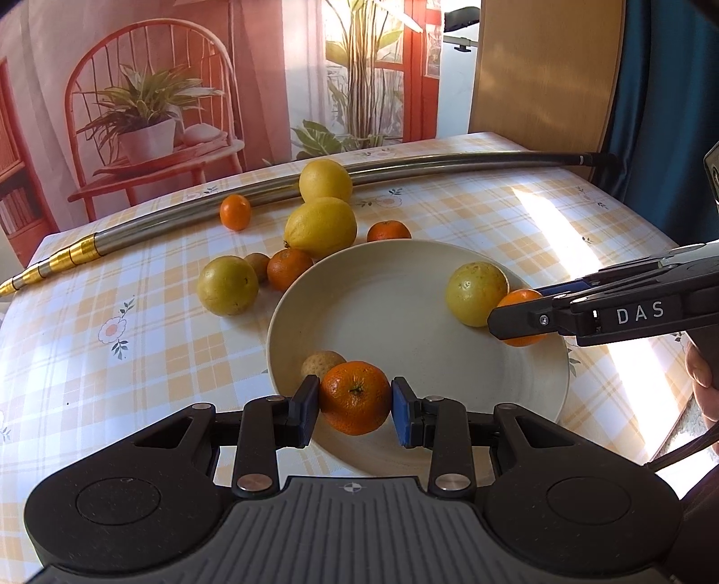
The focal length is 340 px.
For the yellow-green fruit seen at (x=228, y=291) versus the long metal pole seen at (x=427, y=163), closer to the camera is the yellow-green fruit.
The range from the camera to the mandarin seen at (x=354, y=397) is 137 millimetres.
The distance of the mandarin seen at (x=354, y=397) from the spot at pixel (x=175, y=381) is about 147 millimetres.
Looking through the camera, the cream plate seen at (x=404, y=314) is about 245 millimetres away.
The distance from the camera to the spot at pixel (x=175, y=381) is 210 millimetres.
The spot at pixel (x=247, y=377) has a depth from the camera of 215 millimetres.
